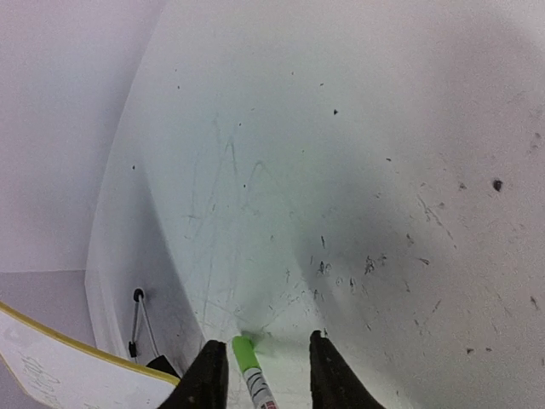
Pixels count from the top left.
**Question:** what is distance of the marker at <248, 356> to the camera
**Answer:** Approximately 6.5 in.

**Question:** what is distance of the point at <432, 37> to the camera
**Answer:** Approximately 3.9 in.

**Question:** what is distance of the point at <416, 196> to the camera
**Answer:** Approximately 4.3 in.

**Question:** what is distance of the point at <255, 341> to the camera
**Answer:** Approximately 7.0 in.

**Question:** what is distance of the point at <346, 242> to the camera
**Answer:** Approximately 5.2 in.

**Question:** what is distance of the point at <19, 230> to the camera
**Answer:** Approximately 23.8 in.

